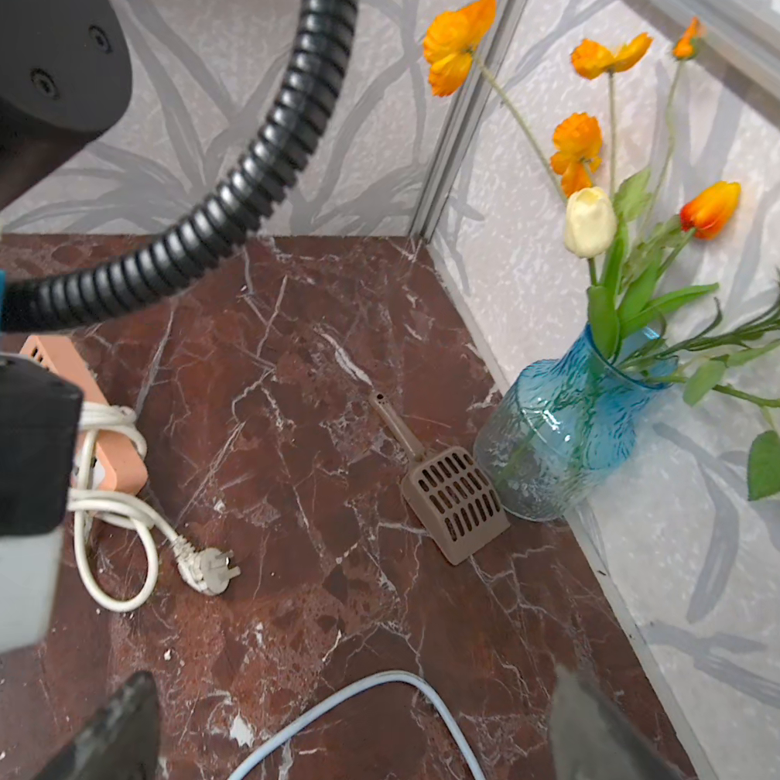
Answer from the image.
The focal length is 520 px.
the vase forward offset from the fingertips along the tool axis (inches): 13.9
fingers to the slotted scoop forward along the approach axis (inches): 14.7
